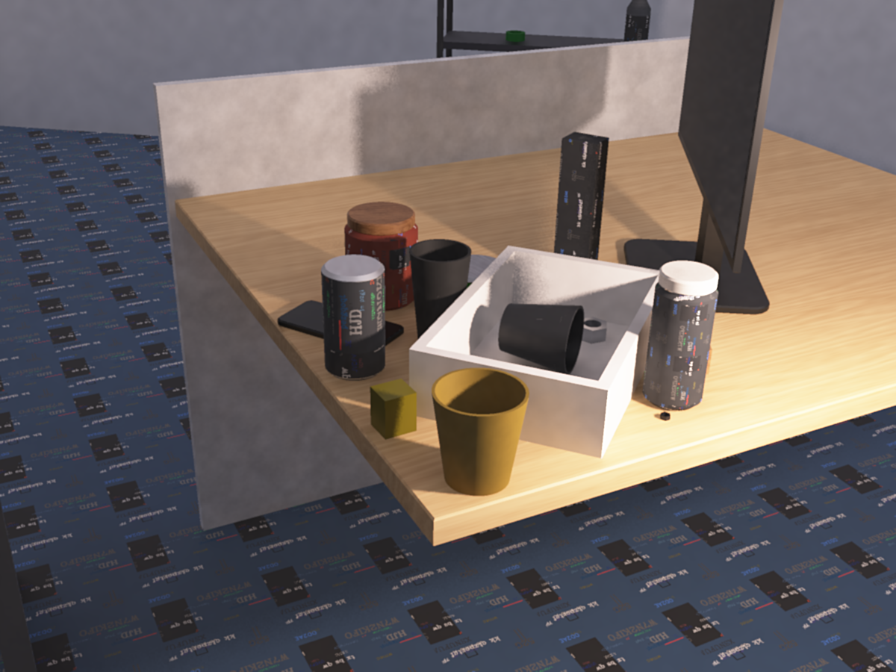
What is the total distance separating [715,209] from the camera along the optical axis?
1.206 meters

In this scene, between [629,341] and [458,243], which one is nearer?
[629,341]

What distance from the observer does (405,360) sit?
1.153 meters

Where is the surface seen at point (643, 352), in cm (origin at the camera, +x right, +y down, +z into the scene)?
(20.9, 1.7, 110.7)

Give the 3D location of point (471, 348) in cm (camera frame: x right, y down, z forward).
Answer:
(2.6, 1.4, 116.1)

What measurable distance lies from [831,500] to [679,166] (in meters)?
0.734

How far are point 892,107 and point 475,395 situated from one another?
3256 millimetres

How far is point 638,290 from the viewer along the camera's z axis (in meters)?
1.211

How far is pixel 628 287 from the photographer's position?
3.983 ft

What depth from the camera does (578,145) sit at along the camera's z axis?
124.8 centimetres

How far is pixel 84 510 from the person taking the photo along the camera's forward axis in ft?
6.365

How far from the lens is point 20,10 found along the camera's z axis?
402.2 cm

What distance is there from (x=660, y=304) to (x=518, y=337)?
161 millimetres

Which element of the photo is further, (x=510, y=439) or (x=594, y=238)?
(x=594, y=238)

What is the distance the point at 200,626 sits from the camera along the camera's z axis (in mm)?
1671

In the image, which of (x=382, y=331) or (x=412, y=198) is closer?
(x=382, y=331)

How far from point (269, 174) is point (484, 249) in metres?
0.424
